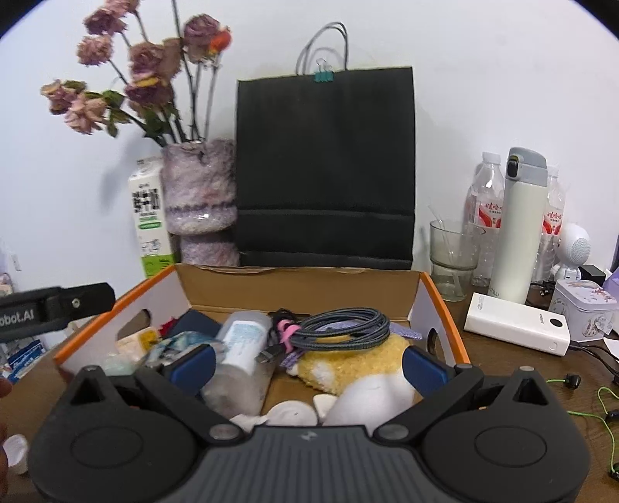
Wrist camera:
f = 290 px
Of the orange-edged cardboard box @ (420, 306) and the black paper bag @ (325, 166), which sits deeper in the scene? the black paper bag
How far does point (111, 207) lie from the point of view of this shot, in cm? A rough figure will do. approximately 59 cm
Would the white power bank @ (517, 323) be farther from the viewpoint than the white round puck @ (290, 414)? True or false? true
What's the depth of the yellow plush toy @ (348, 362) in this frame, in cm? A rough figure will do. approximately 22 cm
